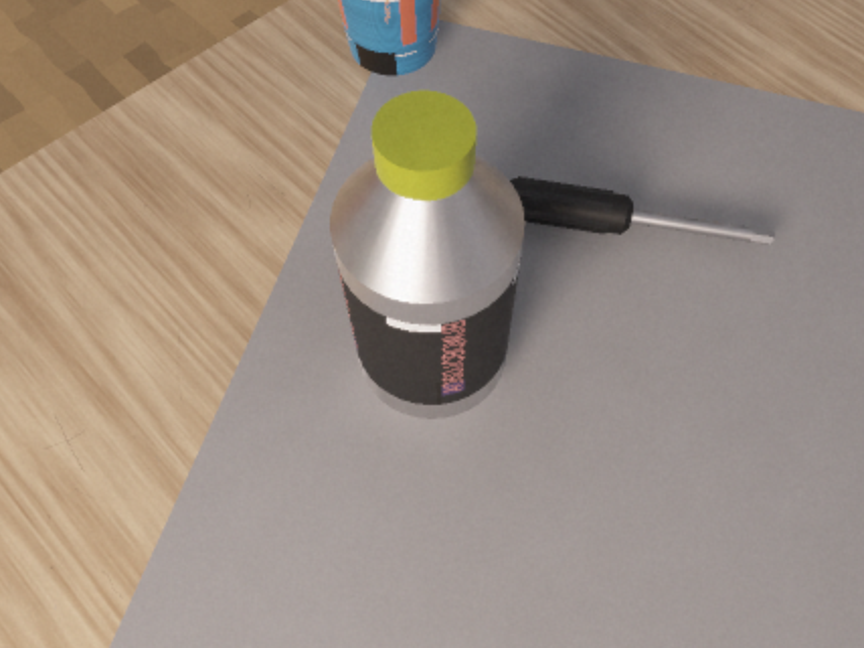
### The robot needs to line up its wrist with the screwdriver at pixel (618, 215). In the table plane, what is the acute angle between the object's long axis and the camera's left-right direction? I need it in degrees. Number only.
11

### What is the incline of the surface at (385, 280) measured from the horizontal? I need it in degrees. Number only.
55

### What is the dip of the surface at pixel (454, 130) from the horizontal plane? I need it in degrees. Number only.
0

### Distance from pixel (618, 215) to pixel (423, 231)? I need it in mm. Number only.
152

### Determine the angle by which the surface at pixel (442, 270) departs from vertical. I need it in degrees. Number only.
36

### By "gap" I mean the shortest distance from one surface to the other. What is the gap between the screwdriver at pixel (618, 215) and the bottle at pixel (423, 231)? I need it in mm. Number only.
43

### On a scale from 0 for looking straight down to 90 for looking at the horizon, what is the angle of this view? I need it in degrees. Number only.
29

